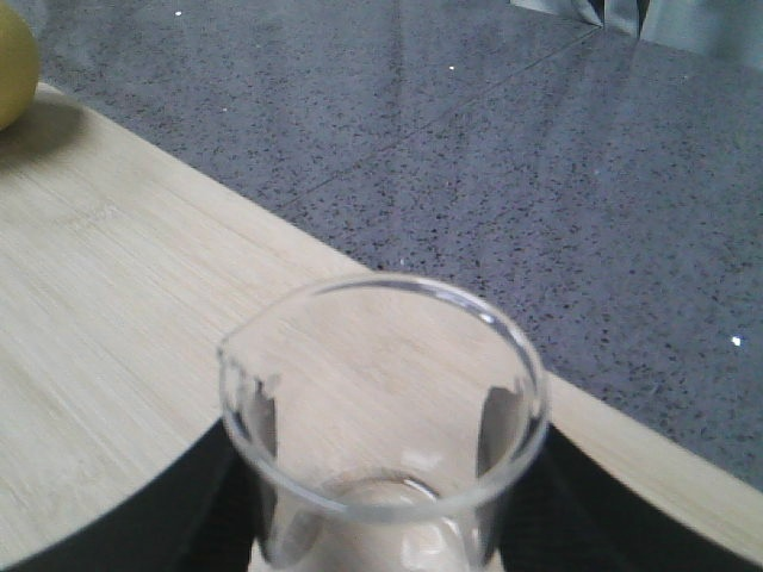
| the lemon depth along approach from the fingertips | 16 centimetres. |
| wrist-cam vertical offset from the gripper's centerline to the lemon | 7 centimetres up. |
| lateral move to align with the lemon | 15 centimetres left. |
